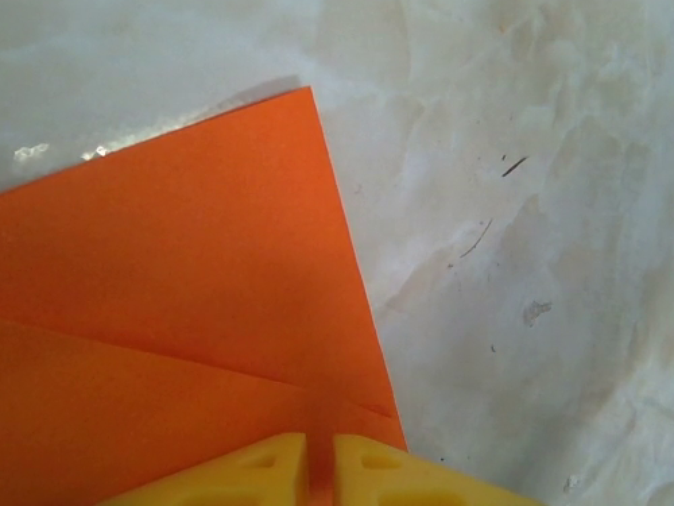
[request] In this image, is the point at (53, 124) over 25 mm away from the camera?
[reply] Yes
[request] How far are the folded bright orange paper seen at (136, 288) and the point at (178, 298) from each other?
[reply] ~6 mm
[request] Tell me the distance from the viewpoint to the point at (217, 379).
[reply] ~78 mm
[request] checking depth order, the folded bright orange paper seen at (136, 288) or the point at (574, 88) nearer the camera?
[reply] The folded bright orange paper seen at (136, 288)
[request] Length of the straight line joining the point at (217, 379) and the point at (516, 163)?
[reply] ~87 mm
[request] Distance of the point at (516, 163) from camera < 230 mm?
[reply] Yes
[request] depth of the point at (72, 437)
[reply] ~65 mm
[request] The point at (178, 298) and the point at (638, 274): which of them is farther from the lens?
[reply] The point at (638, 274)
